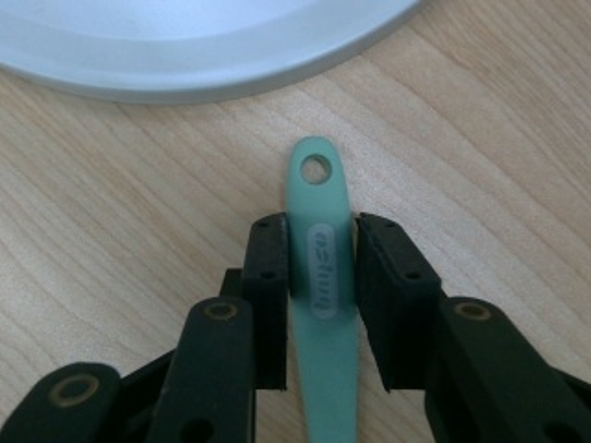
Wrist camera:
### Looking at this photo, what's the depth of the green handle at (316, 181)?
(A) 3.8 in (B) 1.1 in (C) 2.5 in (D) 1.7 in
A

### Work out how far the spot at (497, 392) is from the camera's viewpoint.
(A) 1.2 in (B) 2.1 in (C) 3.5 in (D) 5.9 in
B

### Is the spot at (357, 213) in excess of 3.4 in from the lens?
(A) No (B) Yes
B

